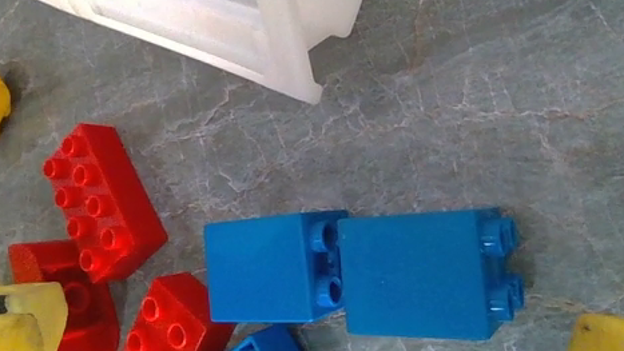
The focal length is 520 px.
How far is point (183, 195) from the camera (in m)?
0.221
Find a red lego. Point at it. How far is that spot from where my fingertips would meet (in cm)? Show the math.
Where the fingertips would meet: at (305, 340), depth ≈ 9.3 cm
Red lego: at (115, 227), depth ≈ 21.5 cm
Forward = object depth − fingertip depth = 21.5 − 9.3 = 12.2 cm
Right of the fingertips ≈ -7.8 cm
Down from the fingertips ≈ -0.1 cm
Distance = √(forward² + right² + down²) = √(12.2² + (-7.8)² + (-0.1)²) = 14.5 cm
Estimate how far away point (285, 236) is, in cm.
15.6
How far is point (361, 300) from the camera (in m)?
0.142
